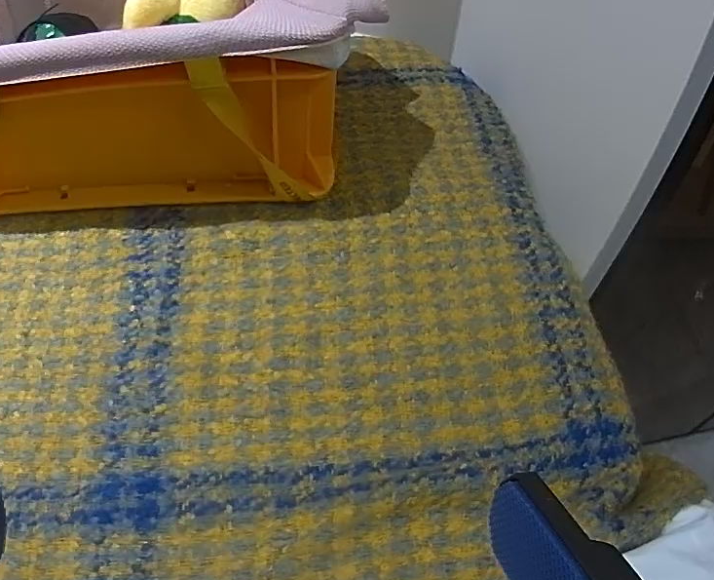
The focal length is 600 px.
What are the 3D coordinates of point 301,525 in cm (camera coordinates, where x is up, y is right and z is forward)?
(-11.7, -2.5, 28.1)

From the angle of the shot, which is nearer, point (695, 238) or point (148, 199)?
point (148, 199)

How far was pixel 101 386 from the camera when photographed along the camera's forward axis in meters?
0.313

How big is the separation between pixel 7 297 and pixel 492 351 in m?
0.308

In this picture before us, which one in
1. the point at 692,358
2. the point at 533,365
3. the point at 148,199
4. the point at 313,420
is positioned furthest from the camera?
the point at 692,358

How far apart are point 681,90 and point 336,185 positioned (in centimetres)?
24.1

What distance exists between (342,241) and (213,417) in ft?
0.476

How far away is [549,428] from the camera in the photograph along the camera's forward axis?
1.074 ft

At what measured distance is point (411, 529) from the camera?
0.285m

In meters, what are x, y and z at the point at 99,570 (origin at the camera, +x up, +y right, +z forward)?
(-0.139, -0.121, 0.251)

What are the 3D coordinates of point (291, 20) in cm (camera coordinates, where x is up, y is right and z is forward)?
(14.5, -3.1, 30.0)

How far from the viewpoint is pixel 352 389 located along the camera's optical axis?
33.1 cm

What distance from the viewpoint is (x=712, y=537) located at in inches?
10.03

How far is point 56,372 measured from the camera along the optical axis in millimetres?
314

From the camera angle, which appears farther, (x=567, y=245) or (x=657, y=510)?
(x=567, y=245)

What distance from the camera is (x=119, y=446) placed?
0.961 feet

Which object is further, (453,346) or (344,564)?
(453,346)

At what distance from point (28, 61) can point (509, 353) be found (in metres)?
0.325

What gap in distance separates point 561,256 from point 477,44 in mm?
268

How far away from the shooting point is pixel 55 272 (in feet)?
1.168

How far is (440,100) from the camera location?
498 millimetres

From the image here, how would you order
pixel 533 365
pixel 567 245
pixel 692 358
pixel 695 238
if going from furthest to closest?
pixel 692 358 → pixel 695 238 → pixel 567 245 → pixel 533 365

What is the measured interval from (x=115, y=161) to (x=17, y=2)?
0.156 m
